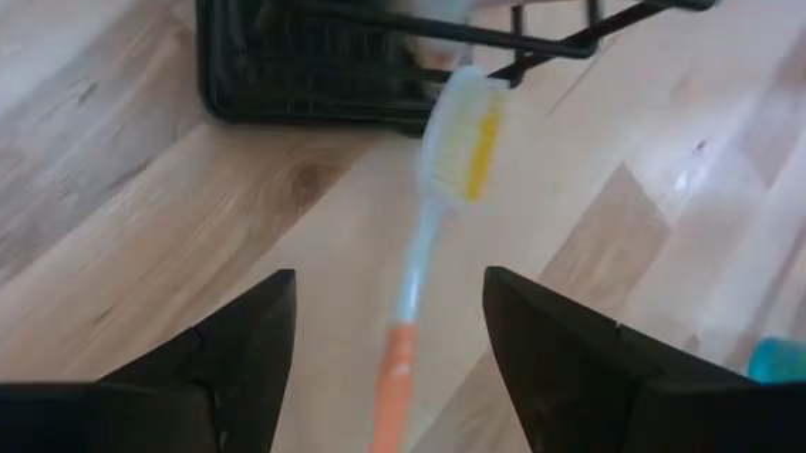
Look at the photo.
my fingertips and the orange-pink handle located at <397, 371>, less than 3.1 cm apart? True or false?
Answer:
false
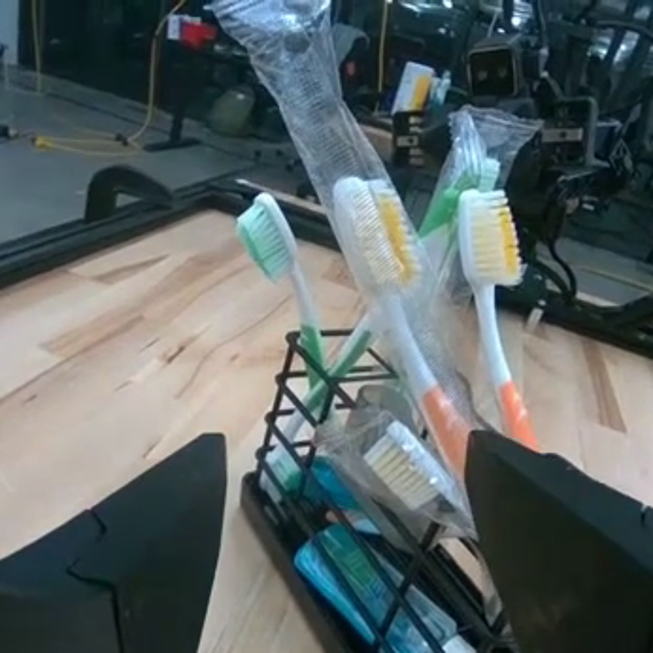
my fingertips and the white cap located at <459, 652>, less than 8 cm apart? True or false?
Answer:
false
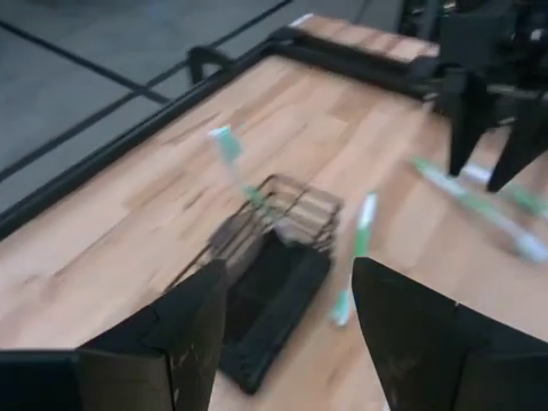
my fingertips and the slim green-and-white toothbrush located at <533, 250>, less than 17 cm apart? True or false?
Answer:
false
